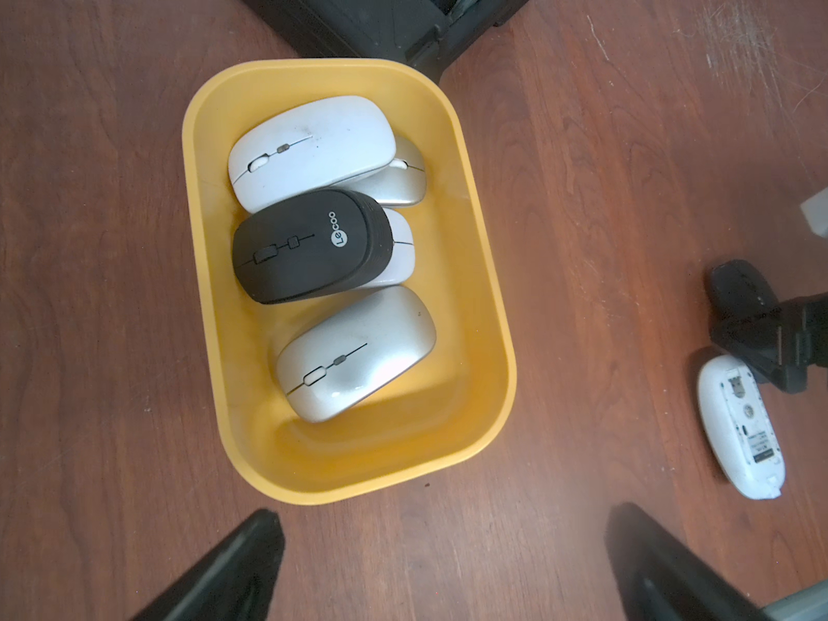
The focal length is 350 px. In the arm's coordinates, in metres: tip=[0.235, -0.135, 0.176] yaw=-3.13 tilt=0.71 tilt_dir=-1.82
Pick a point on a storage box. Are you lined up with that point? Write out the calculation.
Storage box: pixel (486, 269)
Where the gripper would land if lowered straight down: (405, 451)
Offset right in the image ≈ 0.046 m
Offset up in the image ≈ 0.104 m
Image right, in the arm's axes = (cos(yaw), sin(yaw)) = (cos(-3.13), sin(-3.13)) = (-1.000, -0.012)
Image up, in the arm's axes = (-sin(yaw), cos(yaw)) = (0.012, -1.000)
Move = offset right × image right + offset up × image up = 0.046 × (-1.000, -0.012) + 0.104 × (0.012, -1.000) = (-0.045, -0.105) m
Target = tip + move = (0.235, -0.135) + (-0.045, -0.105) = (0.190, -0.240) m
Length of the move = √((-0.045)² + (-0.105)²) = 0.114 m
Lined up (within 0.02 m)? 0.114 ≥ 0.02, so no
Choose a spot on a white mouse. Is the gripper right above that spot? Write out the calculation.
White mouse: pixel (742, 429)
Where the gripper would land if lowered straight down: (405, 451)
Offset right in the image ≈ 0.282 m
Offset up in the image ≈ 0.006 m
Image right, in the arm's axes = (cos(yaw), sin(yaw)) = (cos(-3.13), sin(-3.13)) = (-1.000, -0.012)
Image up, in the arm's axes = (-sin(yaw), cos(yaw)) = (0.012, -1.000)
Move = offset right × image right + offset up × image up = 0.282 × (-1.000, -0.012) + 0.006 × (0.012, -1.000) = (-0.282, -0.009) m
Target = tip + move = (0.235, -0.135) + (-0.282, -0.009) = (-0.047, -0.144) m
Length of the move = √((-0.282)² + (-0.009)²) = 0.282 m
Lined up (within 0.02 m)? 0.282 ≥ 0.02, so no
